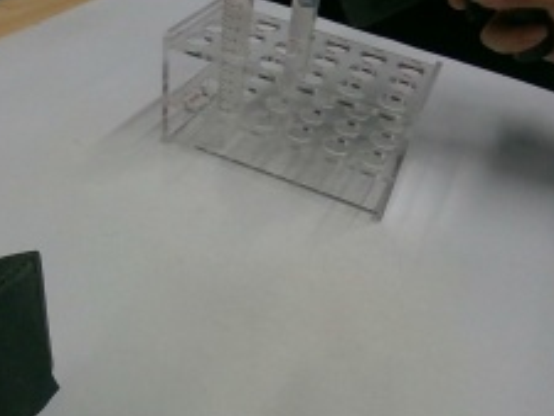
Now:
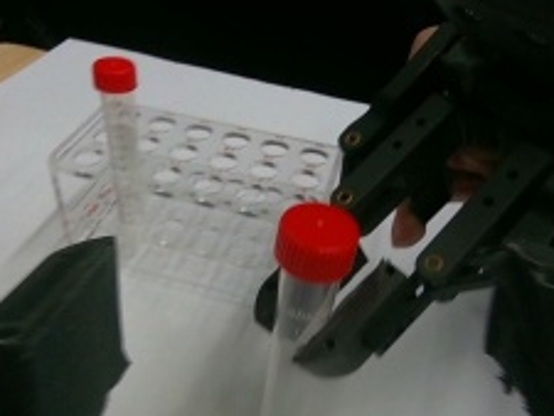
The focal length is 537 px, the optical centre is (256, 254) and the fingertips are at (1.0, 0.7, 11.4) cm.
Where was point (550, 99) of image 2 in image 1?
out of view
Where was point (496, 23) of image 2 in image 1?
out of view
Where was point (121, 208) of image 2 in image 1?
[222, 97]
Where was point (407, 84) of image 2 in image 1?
out of view
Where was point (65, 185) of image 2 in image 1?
[174, 65]
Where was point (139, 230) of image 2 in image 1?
[236, 119]
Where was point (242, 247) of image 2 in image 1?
[331, 145]
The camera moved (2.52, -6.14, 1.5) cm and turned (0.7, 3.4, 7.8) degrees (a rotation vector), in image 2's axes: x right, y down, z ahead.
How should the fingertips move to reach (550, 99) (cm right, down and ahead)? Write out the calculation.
In image 1: out of view, so can't triangulate
Depth by eye ~ 15.0 cm
Right of the camera = (x - centre x) * depth / focal length = (550 - 256) * 15.0 / 537 = 8.2 cm
Down from the camera = (y - centre y) * depth / focal length = (99 - 254) * 15.0 / 537 = -4.3 cm
From the fingertips = (right, down, depth) - fingertips = (8.2, -4.3, 15.0) - (1.0, 0.7, 11.4) = (7.2, -5.0, 3.6) cm
Between the fingers? no
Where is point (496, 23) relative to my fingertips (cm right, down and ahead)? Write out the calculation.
In image 1: out of view, so can't triangulate
Depth by eye ~ 13.7 cm
Right of the camera = (x - centre x) * depth / focal length = (496 - 256) * 13.7 / 537 = 6.1 cm
Down from the camera = (y - centre y) * depth / focal length = (23 - 254) * 13.7 / 537 = -5.9 cm
From the fingertips = (right, down, depth) - fingertips = (6.1, -5.9, 13.7) - (1.0, 0.7, 11.4) = (5.1, -6.6, 2.3) cm
Between the fingers? no
